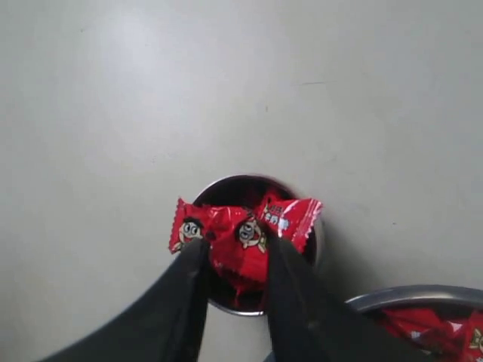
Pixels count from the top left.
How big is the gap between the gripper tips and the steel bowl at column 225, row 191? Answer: 7.8 centimeters
